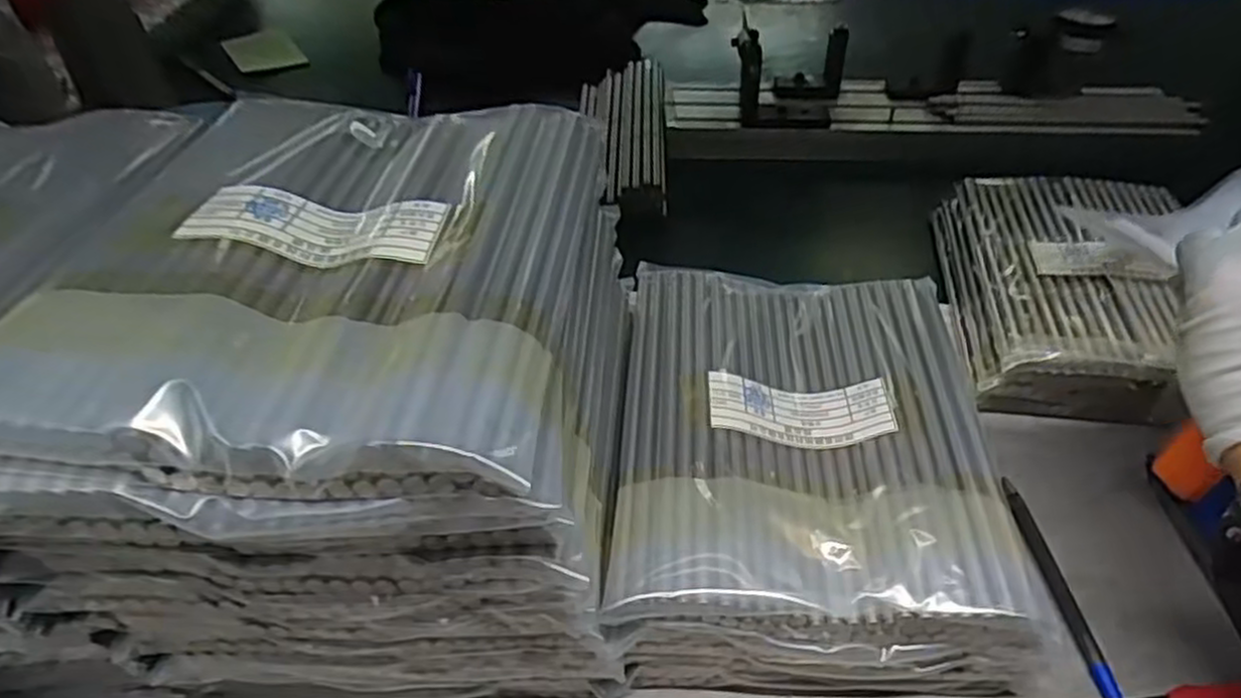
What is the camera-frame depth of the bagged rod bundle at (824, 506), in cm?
41.1
